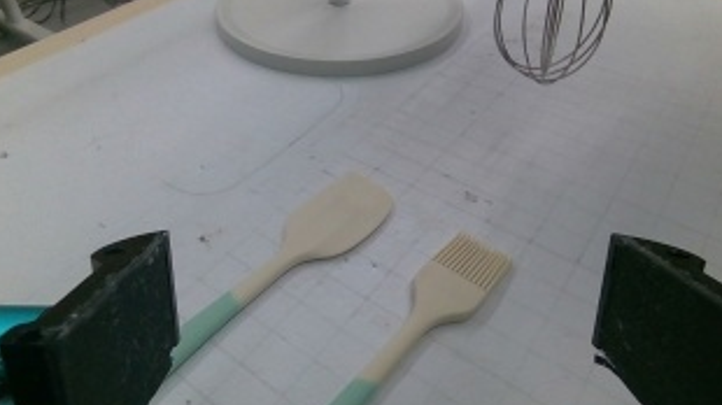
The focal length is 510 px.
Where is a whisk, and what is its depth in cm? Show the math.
Position in the image: (567, 47)
Endpoints: (494, 18), (606, 18)
Size in pixels = 606 - 494 = 112 px
True size ≈ 9.5 cm
Distance = focal length * true size / size in pixels = 510 * 9.5 / 112 = 43.3 cm
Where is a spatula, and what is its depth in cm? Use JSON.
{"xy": [457, 278], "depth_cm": 23.2}
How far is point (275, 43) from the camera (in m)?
0.38
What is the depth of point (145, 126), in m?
0.33
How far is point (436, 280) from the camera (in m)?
0.23
